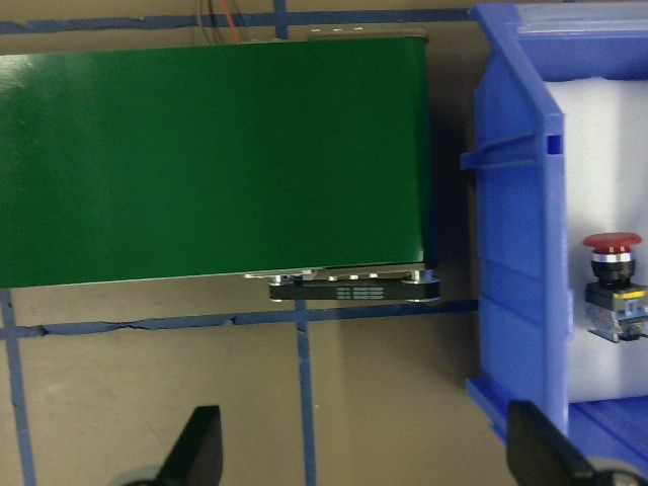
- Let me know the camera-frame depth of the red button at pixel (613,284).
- 35.1 centimeters, roughly.
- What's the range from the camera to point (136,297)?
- Its depth is about 37.7 centimeters.
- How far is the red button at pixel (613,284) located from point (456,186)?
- 13.8 centimeters or so.
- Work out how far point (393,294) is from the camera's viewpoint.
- It's 32.5 centimeters away.
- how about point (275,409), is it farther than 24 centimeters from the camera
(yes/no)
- yes
